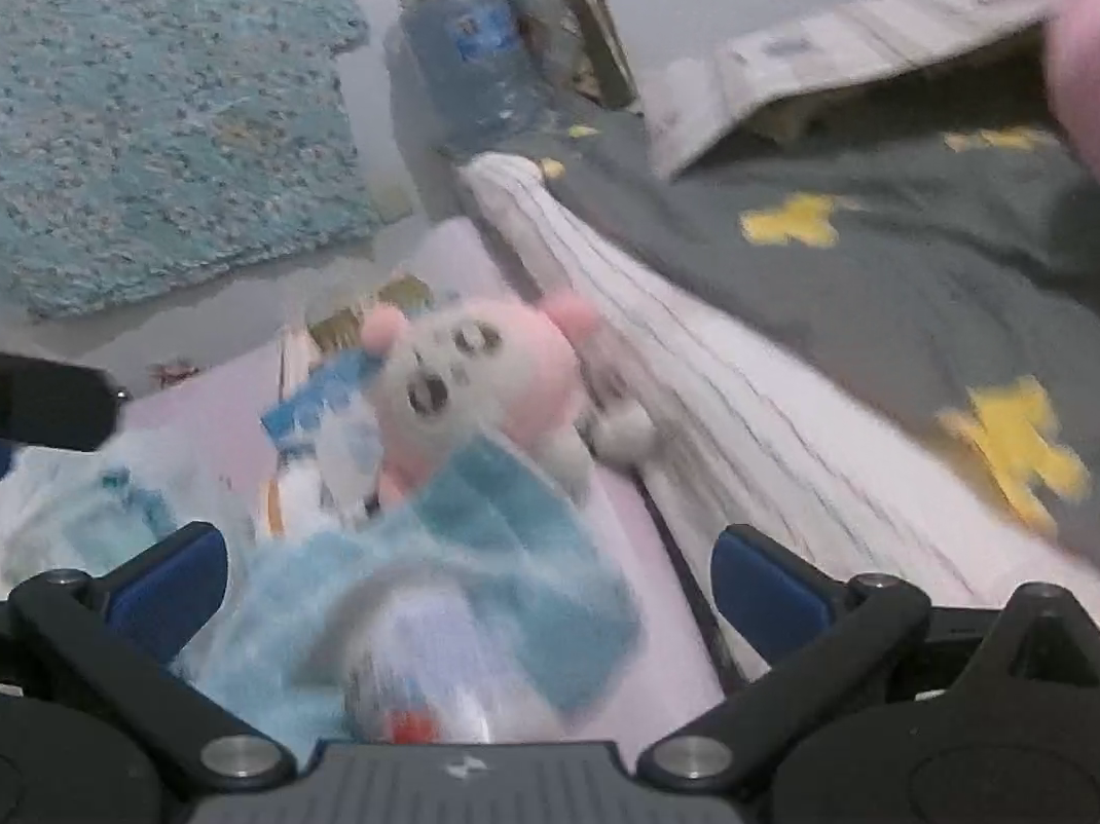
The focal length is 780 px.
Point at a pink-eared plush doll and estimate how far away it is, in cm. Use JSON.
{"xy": [481, 367], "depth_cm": 35.5}
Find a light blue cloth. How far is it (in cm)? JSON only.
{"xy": [486, 524], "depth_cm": 33.1}
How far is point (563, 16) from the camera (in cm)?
181.8
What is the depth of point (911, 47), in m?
0.537
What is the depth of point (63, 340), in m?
1.866
